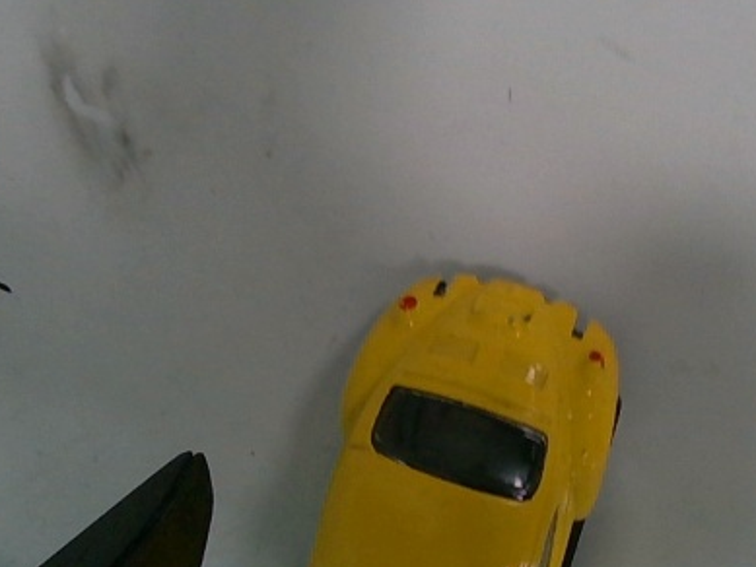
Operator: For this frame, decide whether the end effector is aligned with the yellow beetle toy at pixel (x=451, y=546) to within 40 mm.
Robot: yes
